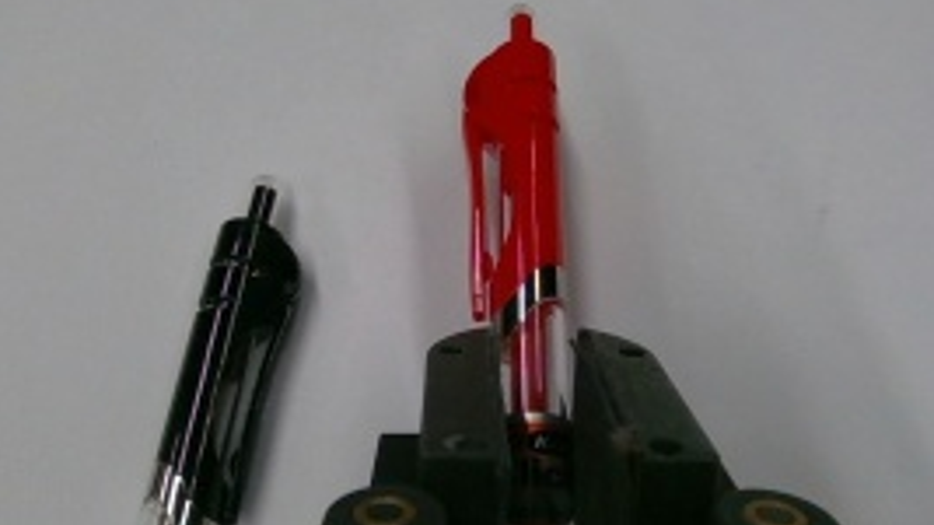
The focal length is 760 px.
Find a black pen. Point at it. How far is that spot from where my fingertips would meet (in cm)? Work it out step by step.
Where the fingertips would meet: at (517, 380), depth ≈ 11.2 cm
Black pen: at (250, 295), depth ≈ 12.6 cm
Ahead = object depth − fingertip depth = 12.6 − 11.2 = 1.4 cm
Right of the fingertips ≈ -4.3 cm
Down from the fingertips ≈ -1.3 cm
Straight-line distance = √(ahead² + right² + down²) = √(1.4² + (-4.3)² + (-1.3)²) = 4.7 cm
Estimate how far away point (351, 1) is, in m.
0.163
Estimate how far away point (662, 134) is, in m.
0.149
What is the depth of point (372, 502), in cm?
7.0
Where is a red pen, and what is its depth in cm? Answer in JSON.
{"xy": [512, 127], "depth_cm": 10.6}
